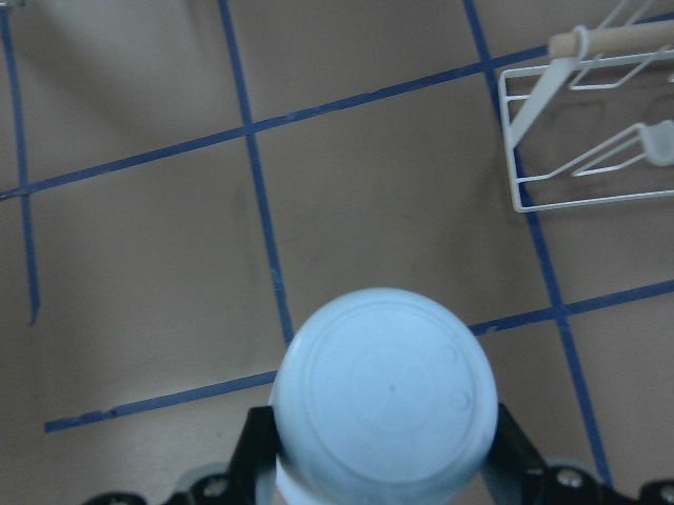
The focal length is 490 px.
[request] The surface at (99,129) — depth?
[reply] Depth: 49.8 centimetres.
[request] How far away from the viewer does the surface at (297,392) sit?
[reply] Roughly 13.1 centimetres.
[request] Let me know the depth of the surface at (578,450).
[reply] Estimated at 40.9 centimetres.
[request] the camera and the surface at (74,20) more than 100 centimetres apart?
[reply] No
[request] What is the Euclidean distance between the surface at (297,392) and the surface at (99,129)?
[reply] Around 46.5 centimetres, point to point.
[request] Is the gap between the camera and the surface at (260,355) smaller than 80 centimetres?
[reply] Yes
